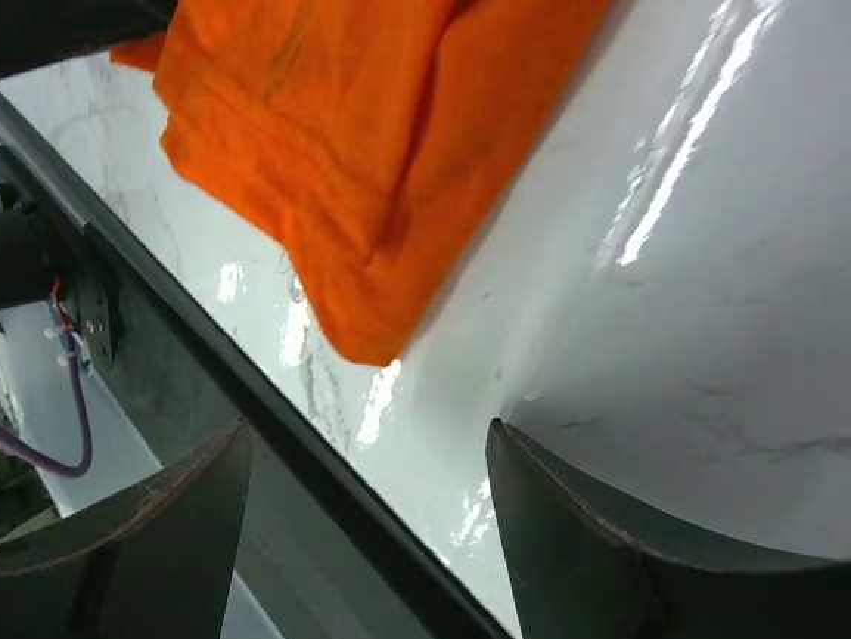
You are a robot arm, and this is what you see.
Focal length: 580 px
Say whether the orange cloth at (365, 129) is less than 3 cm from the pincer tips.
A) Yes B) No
B)
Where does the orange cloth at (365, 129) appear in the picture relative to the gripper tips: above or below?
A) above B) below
A)
